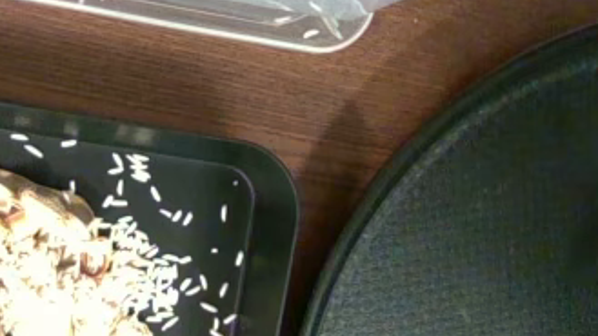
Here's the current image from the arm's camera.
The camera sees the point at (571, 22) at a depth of 286mm.
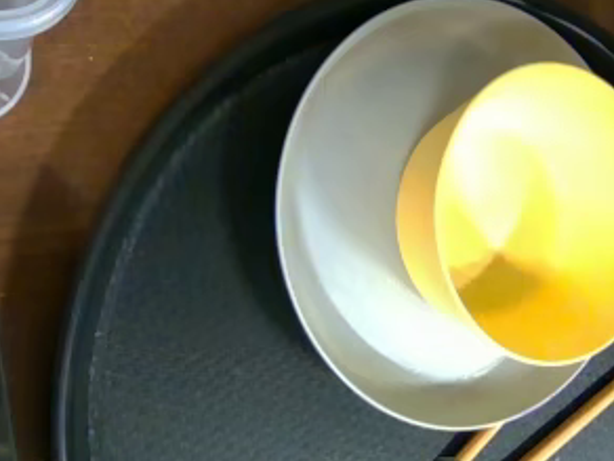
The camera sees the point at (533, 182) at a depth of 333mm.
